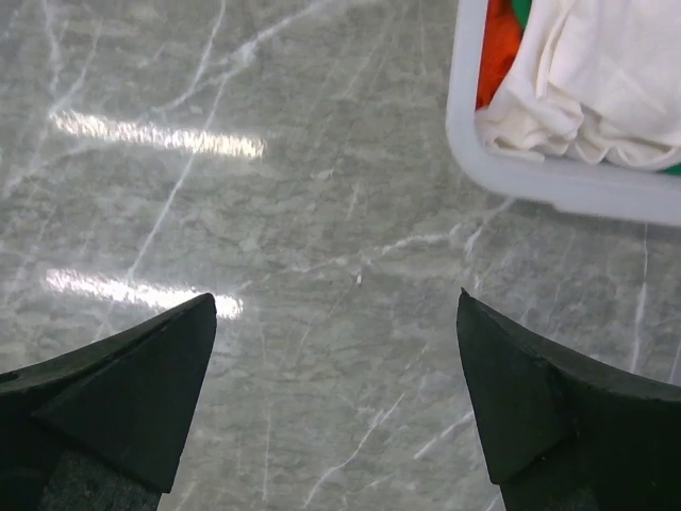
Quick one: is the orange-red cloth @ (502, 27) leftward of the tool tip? No
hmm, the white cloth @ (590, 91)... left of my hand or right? Right
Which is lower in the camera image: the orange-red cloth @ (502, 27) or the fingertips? The fingertips
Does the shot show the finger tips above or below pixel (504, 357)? Above
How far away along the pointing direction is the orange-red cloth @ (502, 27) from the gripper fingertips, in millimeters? About 180 millimeters
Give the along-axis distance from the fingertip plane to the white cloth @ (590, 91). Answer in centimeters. About 15.3 centimeters
